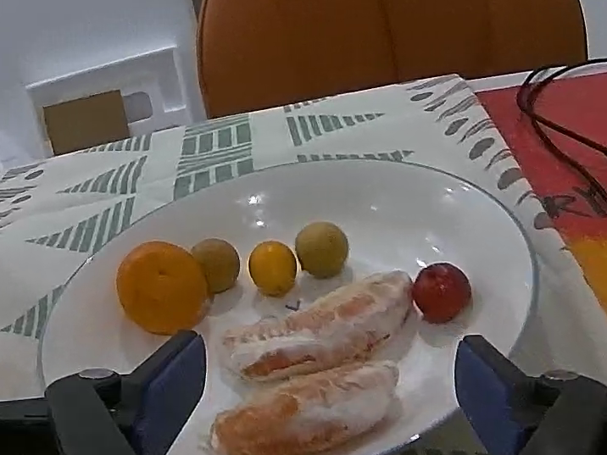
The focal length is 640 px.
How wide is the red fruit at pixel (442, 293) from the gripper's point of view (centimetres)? 2.3 cm.
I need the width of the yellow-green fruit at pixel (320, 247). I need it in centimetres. 2.4 cm.
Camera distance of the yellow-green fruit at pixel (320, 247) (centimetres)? 29.0 cm.
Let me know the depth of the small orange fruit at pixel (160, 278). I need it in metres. 0.271 m.
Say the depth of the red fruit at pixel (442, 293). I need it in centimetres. 24.9 cm.
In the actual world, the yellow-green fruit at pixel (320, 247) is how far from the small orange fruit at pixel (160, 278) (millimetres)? 74 mm.
